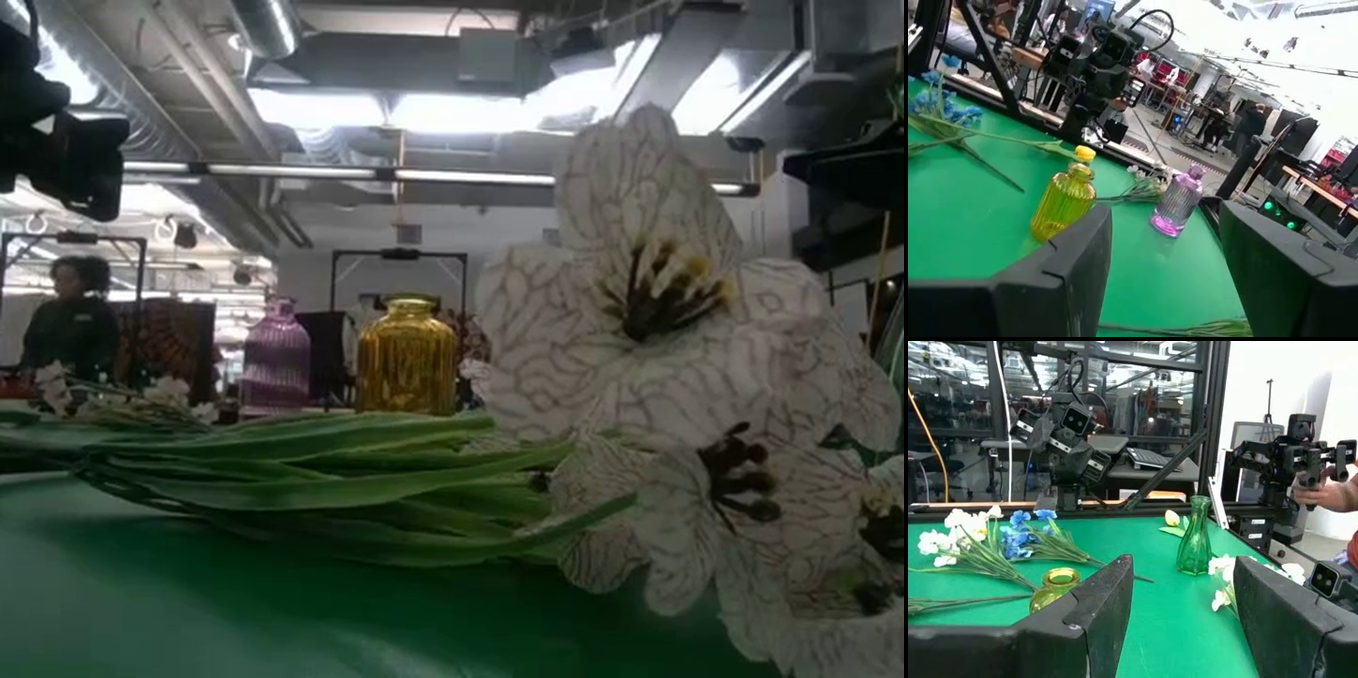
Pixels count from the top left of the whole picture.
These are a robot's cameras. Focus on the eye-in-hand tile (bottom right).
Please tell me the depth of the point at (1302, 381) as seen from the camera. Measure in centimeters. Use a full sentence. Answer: The point at (1302, 381) appears at a camera distance of 289.7 cm.
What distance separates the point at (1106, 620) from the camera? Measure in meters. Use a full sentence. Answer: Looking through the camera, the point at (1106, 620) is about 0.071 m away.
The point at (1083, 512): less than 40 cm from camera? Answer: no
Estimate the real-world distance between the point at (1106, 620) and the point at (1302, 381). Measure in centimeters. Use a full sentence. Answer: The distance from the point at (1106, 620) to the point at (1302, 381) is 354.5 cm.
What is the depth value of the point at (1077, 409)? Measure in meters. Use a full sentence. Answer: The point at (1077, 409) has a depth from the camera of 0.582 m.
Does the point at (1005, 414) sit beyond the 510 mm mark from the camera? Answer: yes
